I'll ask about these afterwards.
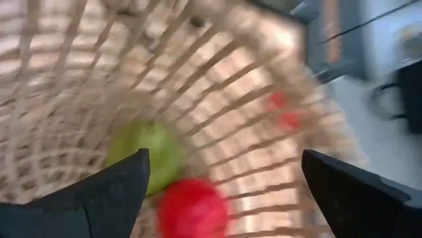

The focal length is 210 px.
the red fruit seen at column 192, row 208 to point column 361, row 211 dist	16.5 centimetres.
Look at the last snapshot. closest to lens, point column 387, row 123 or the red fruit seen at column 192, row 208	The red fruit seen at column 192, row 208.
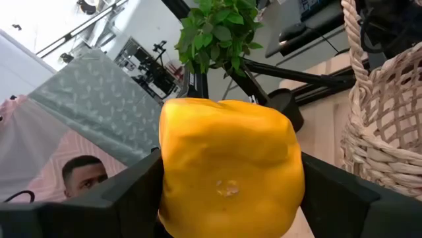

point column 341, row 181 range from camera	7.1 centimetres.
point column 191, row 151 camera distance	8.0 centimetres.
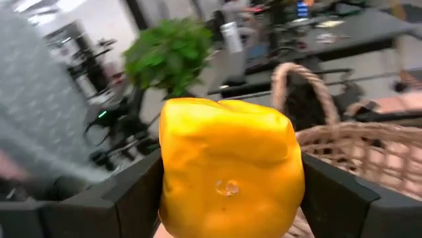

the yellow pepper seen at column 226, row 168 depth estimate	8.2 centimetres.
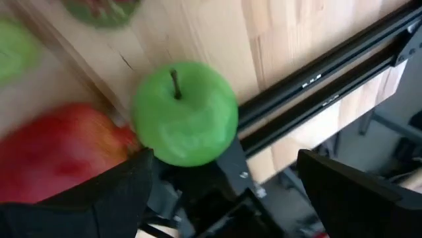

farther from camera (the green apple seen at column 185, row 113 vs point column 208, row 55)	Point column 208, row 55.
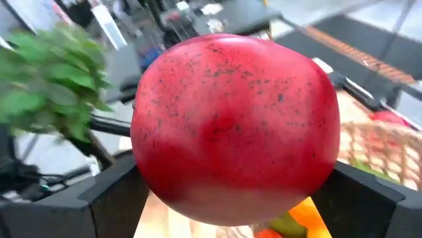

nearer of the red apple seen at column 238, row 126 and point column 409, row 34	The red apple seen at column 238, row 126.
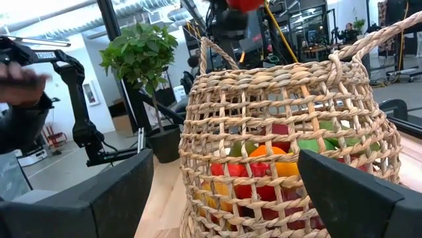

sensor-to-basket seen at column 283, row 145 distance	23.3 centimetres.
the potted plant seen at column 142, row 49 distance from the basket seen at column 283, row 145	48.2 centimetres.
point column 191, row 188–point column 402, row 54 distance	526.4 centimetres.
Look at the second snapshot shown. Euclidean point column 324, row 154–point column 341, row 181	48.5 centimetres.
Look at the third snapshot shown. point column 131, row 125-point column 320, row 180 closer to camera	Point column 320, row 180.
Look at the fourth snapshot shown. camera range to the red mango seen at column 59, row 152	13.8 centimetres.
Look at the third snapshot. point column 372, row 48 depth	73.5 centimetres.
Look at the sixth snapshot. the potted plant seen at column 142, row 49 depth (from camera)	57.3 centimetres.
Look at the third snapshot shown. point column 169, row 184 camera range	8.4 centimetres.
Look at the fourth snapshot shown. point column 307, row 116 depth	29.0 centimetres.
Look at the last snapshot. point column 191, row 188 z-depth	29.4 centimetres.
